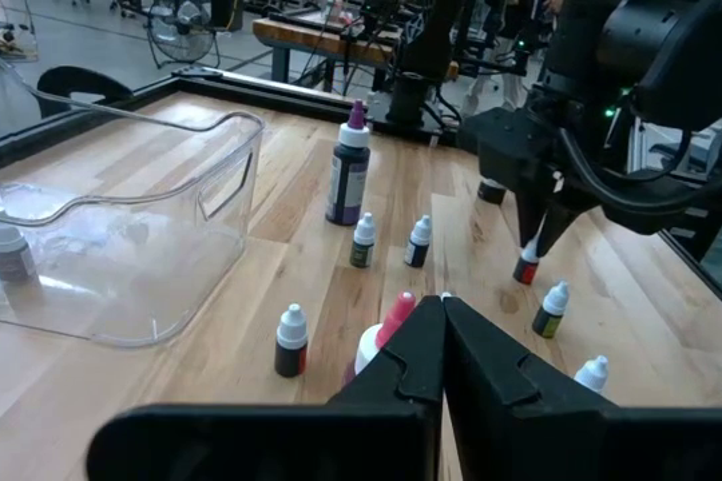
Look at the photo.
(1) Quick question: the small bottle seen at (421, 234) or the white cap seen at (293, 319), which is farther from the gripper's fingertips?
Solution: the small bottle
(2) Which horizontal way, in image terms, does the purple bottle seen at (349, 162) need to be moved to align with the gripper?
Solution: right
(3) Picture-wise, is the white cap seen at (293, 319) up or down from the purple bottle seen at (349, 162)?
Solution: down
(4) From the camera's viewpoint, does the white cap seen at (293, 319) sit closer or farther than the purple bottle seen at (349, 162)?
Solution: closer
